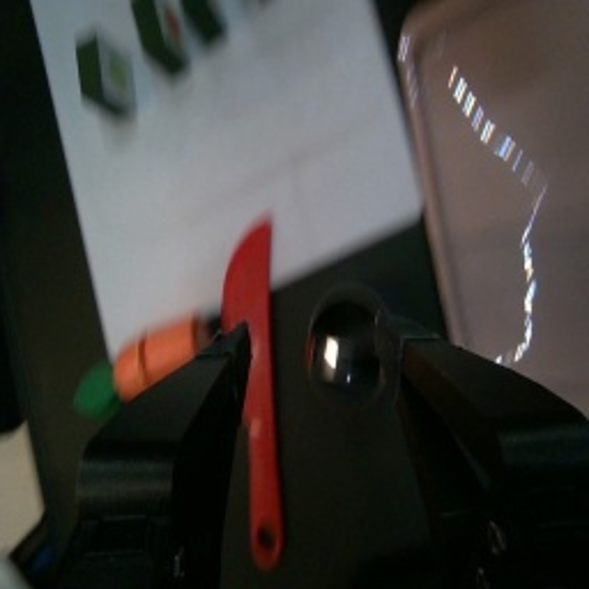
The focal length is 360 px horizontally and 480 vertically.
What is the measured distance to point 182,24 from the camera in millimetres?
282

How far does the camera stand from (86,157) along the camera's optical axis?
0.310 metres

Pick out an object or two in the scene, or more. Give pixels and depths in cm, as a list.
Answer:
- red knife (261, 371): 27.4 cm
- pink tray (507, 164): 23.2 cm
- round cutter (346, 353): 23.1 cm

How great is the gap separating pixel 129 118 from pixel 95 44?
4.5 cm

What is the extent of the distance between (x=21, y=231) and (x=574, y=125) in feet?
1.459

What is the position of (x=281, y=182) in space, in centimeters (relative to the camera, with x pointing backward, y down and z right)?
(-26.8, -6.3, -1.1)

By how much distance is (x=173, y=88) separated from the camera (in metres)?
0.288

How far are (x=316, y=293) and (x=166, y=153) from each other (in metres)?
0.149

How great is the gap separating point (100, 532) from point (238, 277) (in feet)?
0.703

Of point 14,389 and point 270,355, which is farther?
point 14,389

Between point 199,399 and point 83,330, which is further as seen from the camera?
point 83,330

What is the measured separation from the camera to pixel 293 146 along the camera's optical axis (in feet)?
0.871

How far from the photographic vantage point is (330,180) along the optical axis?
25.9 cm

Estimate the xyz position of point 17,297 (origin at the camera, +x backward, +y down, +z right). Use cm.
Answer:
(-33.6, 0.2, -26.4)

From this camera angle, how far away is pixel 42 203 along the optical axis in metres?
0.324

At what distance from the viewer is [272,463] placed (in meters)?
0.275

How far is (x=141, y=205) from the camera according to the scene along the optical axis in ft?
0.978
